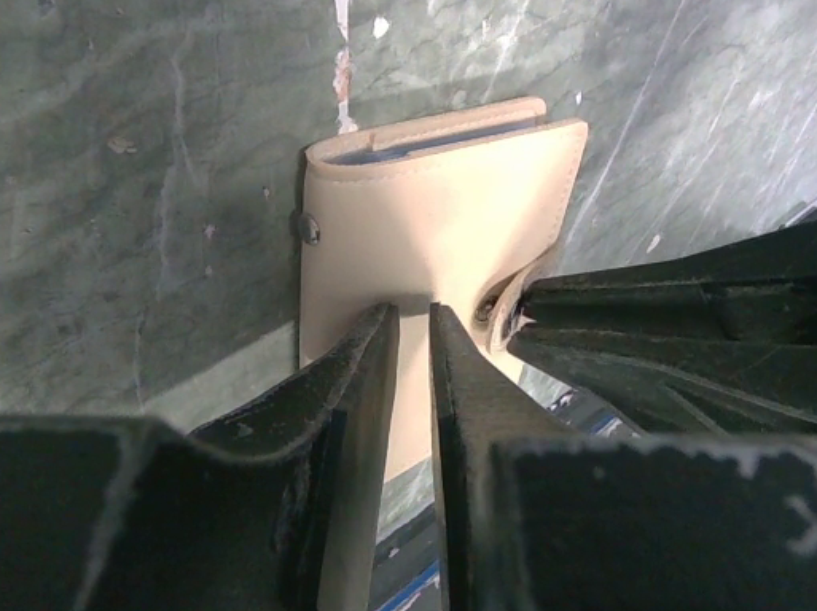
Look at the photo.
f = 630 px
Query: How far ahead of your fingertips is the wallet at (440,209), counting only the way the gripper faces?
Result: 1.3 cm.
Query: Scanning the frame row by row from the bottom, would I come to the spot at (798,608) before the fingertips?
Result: Yes.
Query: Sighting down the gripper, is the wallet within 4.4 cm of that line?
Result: Yes.
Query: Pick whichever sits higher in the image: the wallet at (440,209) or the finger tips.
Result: The wallet at (440,209).
